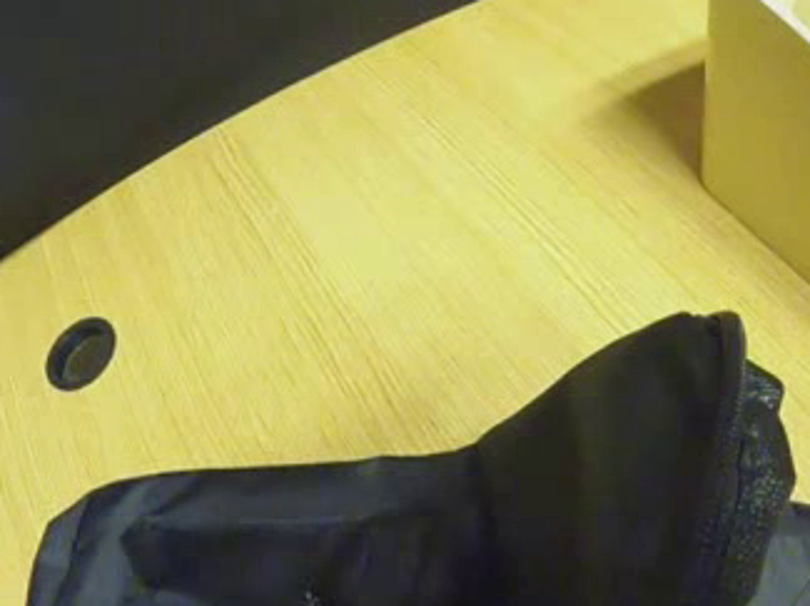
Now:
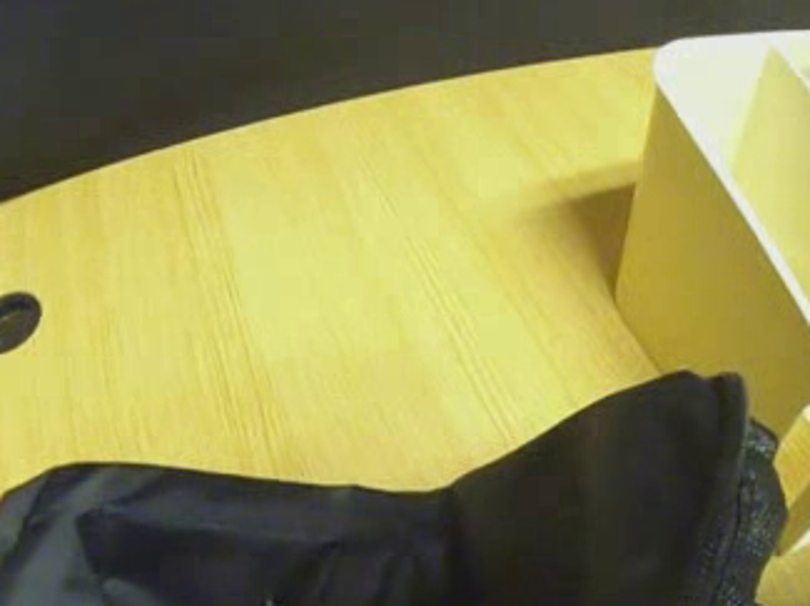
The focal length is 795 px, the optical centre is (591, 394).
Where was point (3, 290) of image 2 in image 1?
[68, 321]
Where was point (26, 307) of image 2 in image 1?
[97, 332]
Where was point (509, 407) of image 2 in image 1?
[627, 311]
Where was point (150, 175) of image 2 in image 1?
[187, 167]
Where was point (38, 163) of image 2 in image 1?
[65, 182]
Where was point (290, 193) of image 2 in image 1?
[340, 151]
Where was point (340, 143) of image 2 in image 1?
[374, 93]
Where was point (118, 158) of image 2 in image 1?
[147, 158]
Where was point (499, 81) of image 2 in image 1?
[515, 1]
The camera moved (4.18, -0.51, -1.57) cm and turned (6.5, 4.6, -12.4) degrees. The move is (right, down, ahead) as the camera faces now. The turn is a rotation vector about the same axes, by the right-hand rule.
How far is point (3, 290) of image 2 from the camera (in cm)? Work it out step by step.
Same point in image 1: (68, 321)
Lens distortion: too large to triangulate
Depth: about 45.7 cm
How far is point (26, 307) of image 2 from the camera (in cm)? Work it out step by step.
Same point in image 1: (97, 332)
Lens distortion: too large to triangulate
Depth: about 45.3 cm
